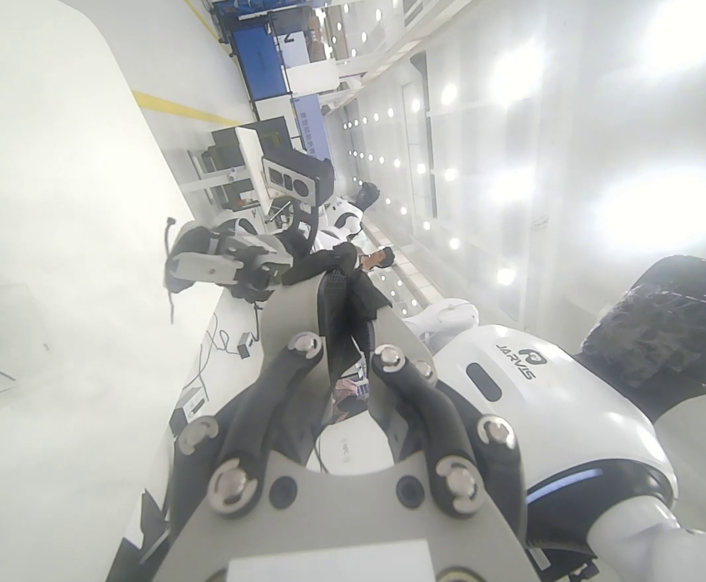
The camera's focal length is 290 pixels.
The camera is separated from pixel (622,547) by 32cm.
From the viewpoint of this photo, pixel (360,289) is 13cm away.
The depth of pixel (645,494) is 33cm.
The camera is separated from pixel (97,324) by 38cm.
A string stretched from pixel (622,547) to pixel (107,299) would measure 68cm.
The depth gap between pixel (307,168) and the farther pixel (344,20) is 568cm.
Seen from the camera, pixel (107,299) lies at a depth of 41cm.
